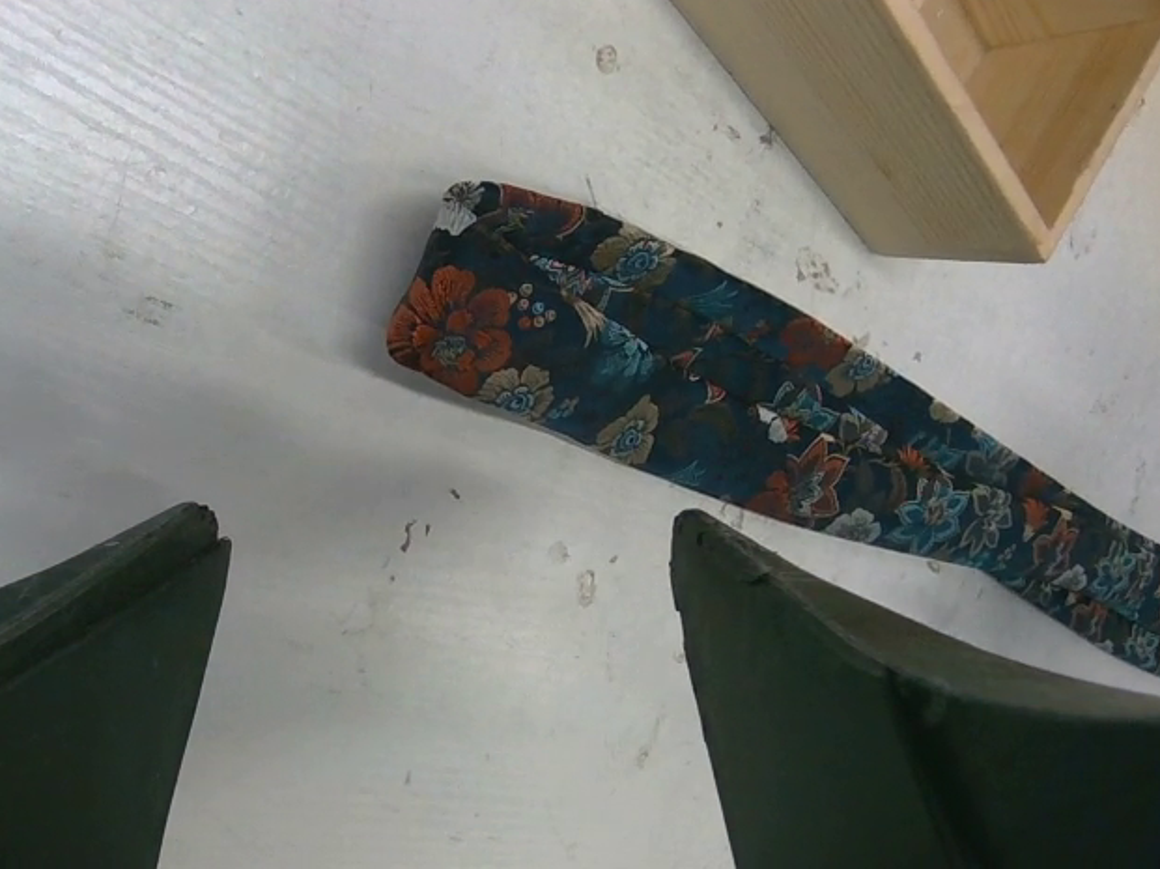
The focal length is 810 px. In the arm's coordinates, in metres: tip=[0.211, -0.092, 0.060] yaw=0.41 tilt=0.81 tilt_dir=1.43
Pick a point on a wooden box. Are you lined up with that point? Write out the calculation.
Wooden box: at (944, 85)
Going straight down, the gripper lands at: (344, 458)
Error right in the image ≈ 0.127 m
Error up in the image ≈ 0.087 m
Image right, in the arm's axes = (cos(yaw), sin(yaw)) = (cos(0.41), sin(0.41)) = (0.917, 0.399)
Image up, in the arm's axes = (-sin(yaw), cos(yaw)) = (-0.399, 0.917)
Move = error right · image right + error up · image up = 0.127 · (0.917, 0.399) + 0.087 · (-0.399, 0.917) = (0.082, 0.130) m
Goal = tip + move = (0.211, -0.092) + (0.082, 0.130) = (0.293, 0.038) m
Distance to move = √(0.082² + 0.130²) = 0.154 m
Lined up (within 0.02 m)? 0.154 ≥ 0.02, so no
